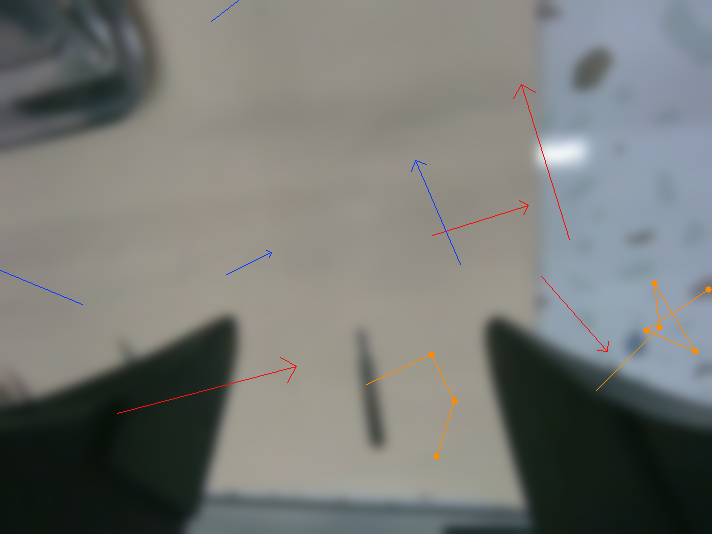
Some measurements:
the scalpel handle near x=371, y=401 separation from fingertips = 19.8 cm
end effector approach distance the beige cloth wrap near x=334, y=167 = 11.4 cm
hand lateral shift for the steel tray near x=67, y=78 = 15.4 cm to the left
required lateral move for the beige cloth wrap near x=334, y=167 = left
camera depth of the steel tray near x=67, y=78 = 22.6 cm
